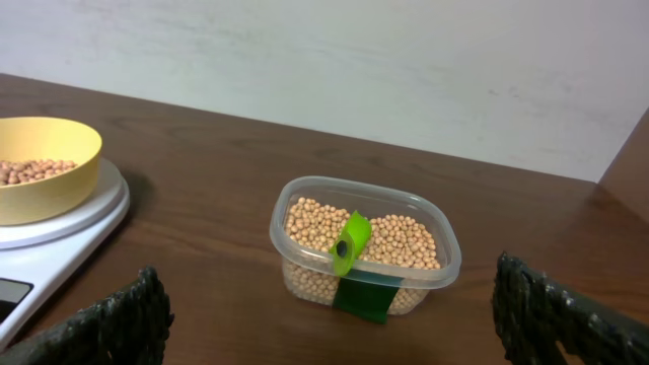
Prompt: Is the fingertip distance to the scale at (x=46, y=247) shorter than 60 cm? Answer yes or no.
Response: Yes

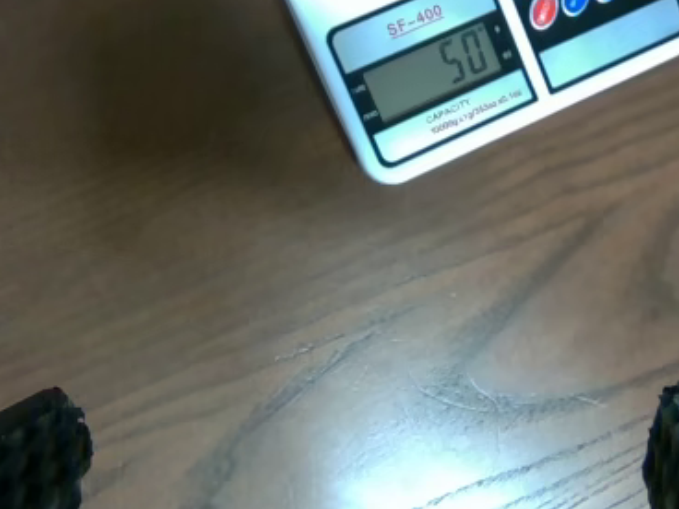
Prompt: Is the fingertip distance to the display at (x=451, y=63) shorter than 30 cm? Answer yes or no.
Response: Yes

